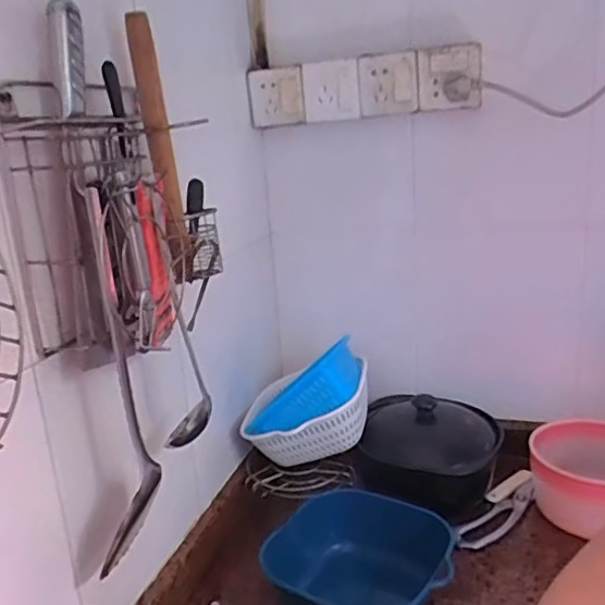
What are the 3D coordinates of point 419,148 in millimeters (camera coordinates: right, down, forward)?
(172, -226, 923)

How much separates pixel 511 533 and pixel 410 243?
0.50 metres

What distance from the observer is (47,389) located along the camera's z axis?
0.55m

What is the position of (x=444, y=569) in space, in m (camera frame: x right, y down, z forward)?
(0.153, 0.288, 0.676)

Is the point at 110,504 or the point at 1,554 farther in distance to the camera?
the point at 110,504

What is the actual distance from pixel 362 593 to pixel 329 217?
579mm

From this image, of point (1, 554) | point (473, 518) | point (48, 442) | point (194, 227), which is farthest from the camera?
point (473, 518)

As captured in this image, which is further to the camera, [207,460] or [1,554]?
[207,460]

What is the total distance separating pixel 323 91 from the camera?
90.8 centimetres

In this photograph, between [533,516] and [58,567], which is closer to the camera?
[58,567]

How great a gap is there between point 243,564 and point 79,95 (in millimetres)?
608

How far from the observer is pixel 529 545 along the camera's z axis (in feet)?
2.68

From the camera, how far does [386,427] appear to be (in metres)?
0.92

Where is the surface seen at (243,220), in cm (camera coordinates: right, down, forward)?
(-9.9, -13.8, 105.1)

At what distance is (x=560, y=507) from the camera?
0.82 meters

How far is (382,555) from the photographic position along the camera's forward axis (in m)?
0.80

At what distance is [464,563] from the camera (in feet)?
2.60

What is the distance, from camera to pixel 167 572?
0.72 meters

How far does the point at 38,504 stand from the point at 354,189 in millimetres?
676

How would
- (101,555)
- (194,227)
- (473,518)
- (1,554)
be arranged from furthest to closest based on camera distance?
(473,518) → (194,227) → (101,555) → (1,554)

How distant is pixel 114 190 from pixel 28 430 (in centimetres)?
21.3

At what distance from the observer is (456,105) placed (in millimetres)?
840

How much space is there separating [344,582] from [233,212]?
0.59 m
